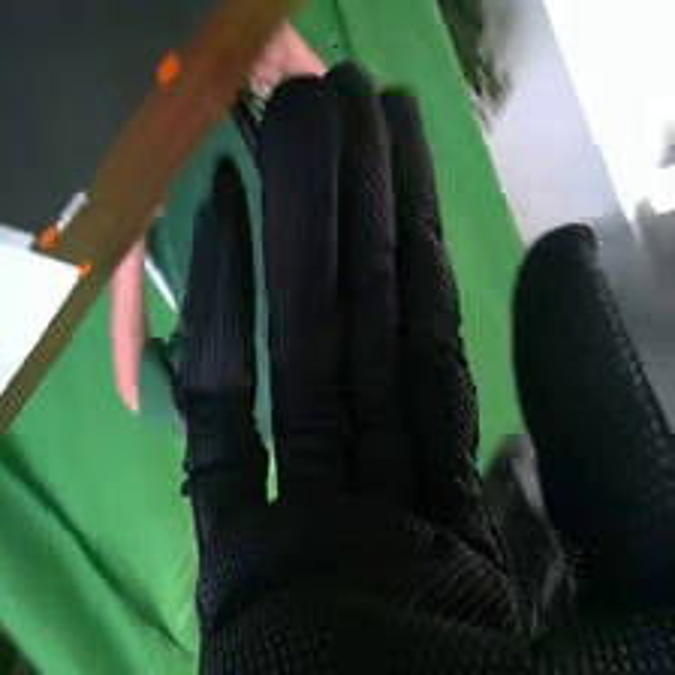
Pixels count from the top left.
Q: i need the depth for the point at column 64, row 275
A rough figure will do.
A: 13 in
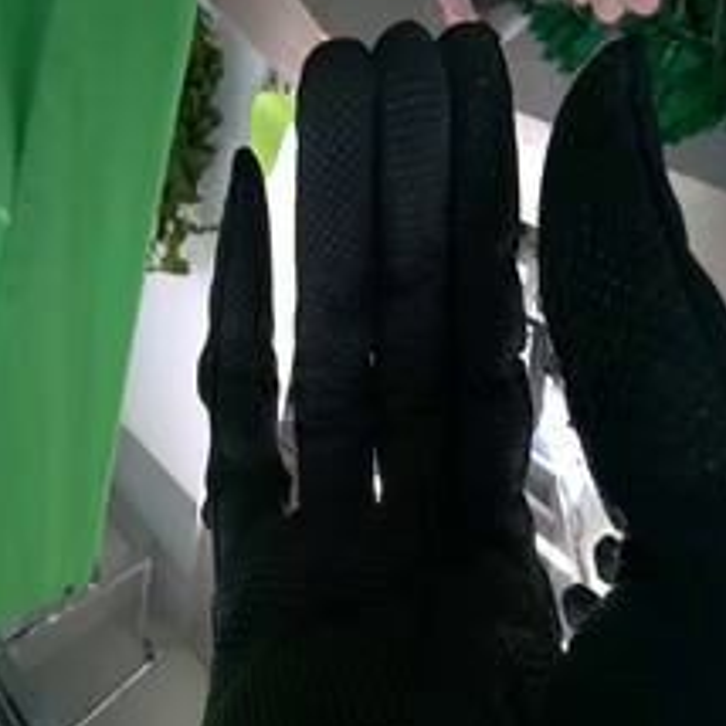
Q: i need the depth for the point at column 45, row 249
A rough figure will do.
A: 41 in
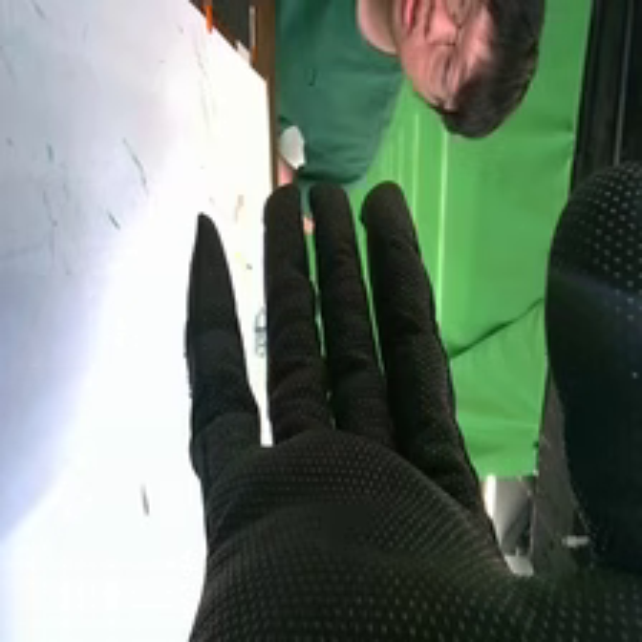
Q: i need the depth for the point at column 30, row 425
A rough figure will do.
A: 5 in
